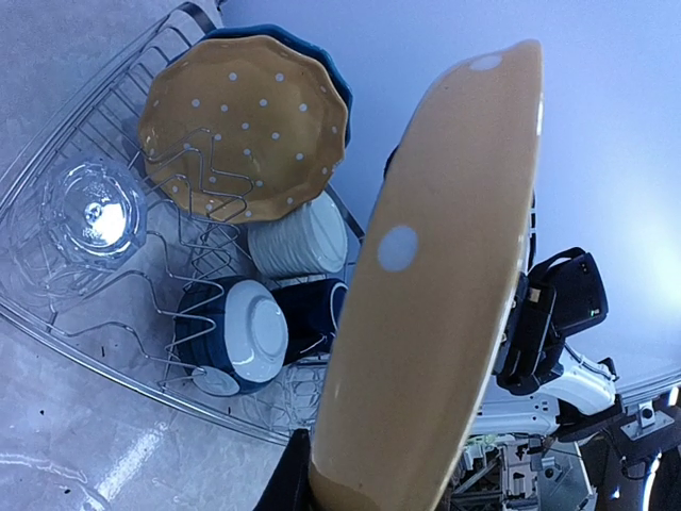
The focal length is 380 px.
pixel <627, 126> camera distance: 45.9 cm.
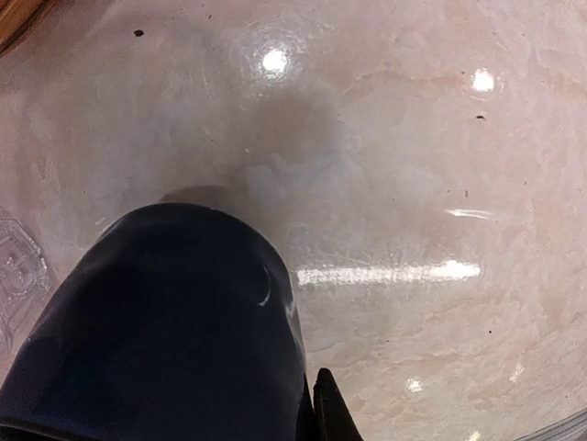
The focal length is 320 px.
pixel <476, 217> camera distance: 15.7 cm.
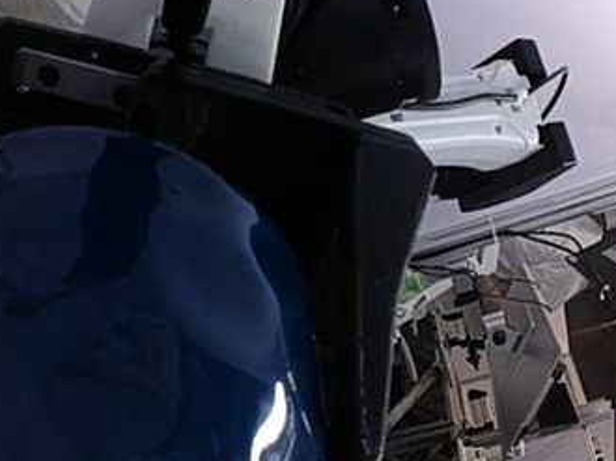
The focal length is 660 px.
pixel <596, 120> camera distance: 81.4 cm.
